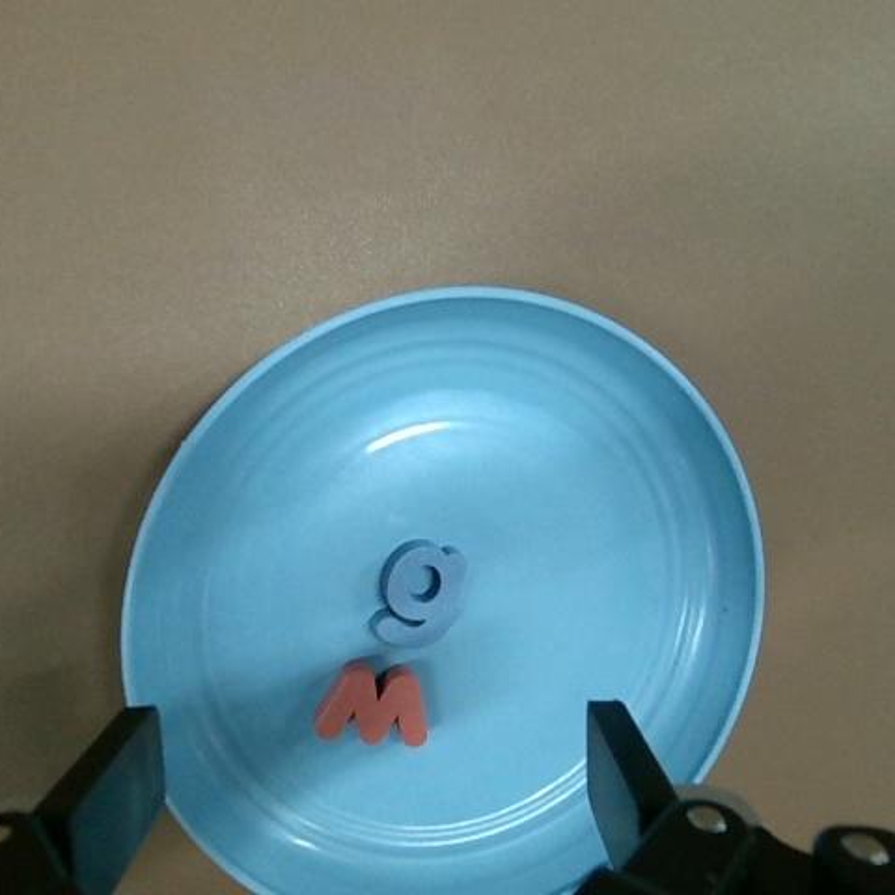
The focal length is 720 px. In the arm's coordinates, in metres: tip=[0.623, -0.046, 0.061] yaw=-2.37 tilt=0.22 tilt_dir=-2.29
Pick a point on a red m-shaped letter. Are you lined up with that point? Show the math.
Red m-shaped letter: pixel (392, 700)
Spot straight below the gripper: (342, 622)
Error right in the image: about 0.014 m
Error up in the image: about -0.024 m
Image right, in the arm's axes = (cos(yaw), sin(yaw)) = (cos(-2.37), sin(-2.37)) = (-0.717, -0.697)
Image up, in the arm's axes = (-sin(yaw), cos(yaw)) = (0.697, -0.717)
Move = error right * image right + error up * image up = 0.014 * (-0.717, -0.697) + (-0.024) * (0.697, -0.717) = (-0.027, 0.007) m
Goal = tip + move = (0.623, -0.046) + (-0.027, 0.007) = (0.596, -0.039) m
Length of the move = sqrt((-0.027)^2 + 0.007^2) = 0.028 m
Lined up (within 0.02 m)? 0.028 >= 0.02, so no
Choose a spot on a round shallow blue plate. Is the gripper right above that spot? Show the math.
Round shallow blue plate: pixel (504, 427)
Spot straight below the gripper: (342, 622)
Error right in the image: about 0.054 m
Error up in the image: about 0.059 m
Image right, in the arm's axes = (cos(yaw), sin(yaw)) = (cos(-2.37), sin(-2.37)) = (-0.717, -0.697)
Image up, in the arm's axes = (-sin(yaw), cos(yaw)) = (0.697, -0.717)
Move = error right * image right + error up * image up = 0.054 * (-0.717, -0.697) + 0.059 * (0.697, -0.717) = (0.002, -0.080) m
Goal = tip + move = (0.623, -0.046) + (0.002, -0.080) = (0.625, -0.126) m
Length of the move = sqrt(0.002^2 + (-0.080)^2) = 0.080 m
Lined up (within 0.02 m)? 0.080 >= 0.02, so no
